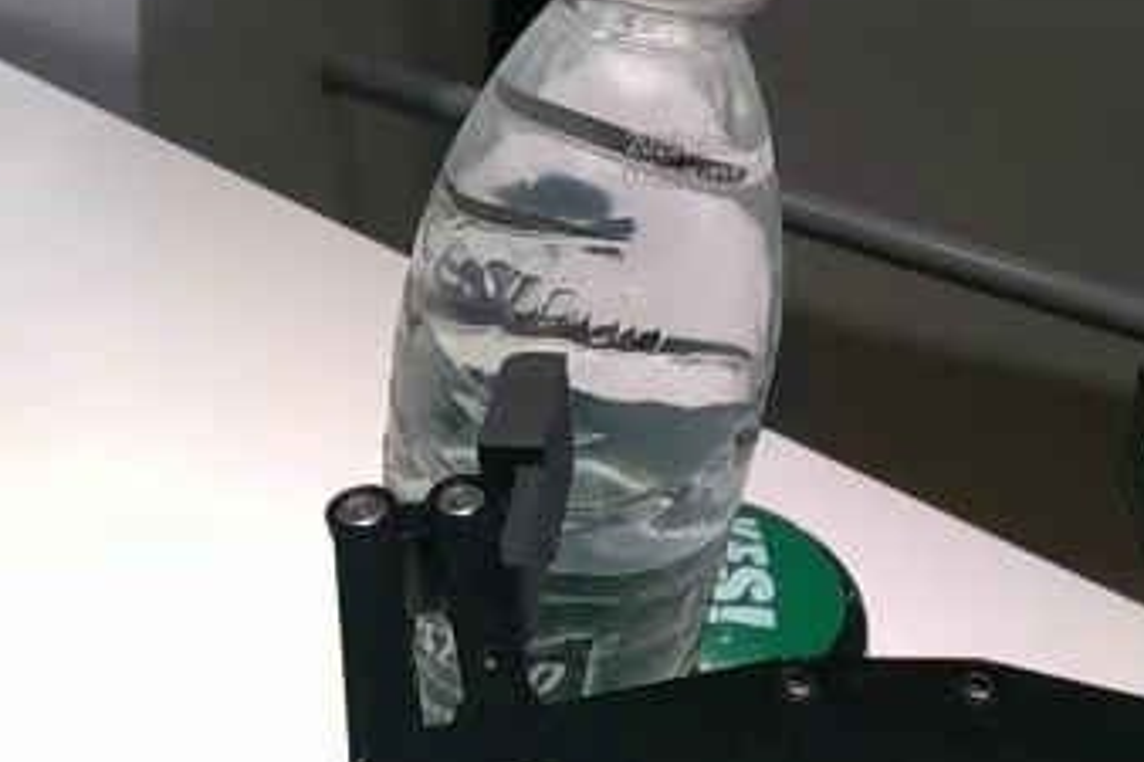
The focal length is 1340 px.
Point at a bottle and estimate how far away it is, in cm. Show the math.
Location: (604, 299)
Endpoints: (425, 217), (778, 298)
Size in the image = sqrt((778 - 425)^2 + (298 - 217)^2) = 362 px
Physical size: about 5.4 cm
Distance from the camera = focal length * physical size / size in the image = 1340 * 5.4 / 362 = 20.0 cm
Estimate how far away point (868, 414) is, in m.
0.976
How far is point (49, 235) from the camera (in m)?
0.455
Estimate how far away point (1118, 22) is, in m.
0.797
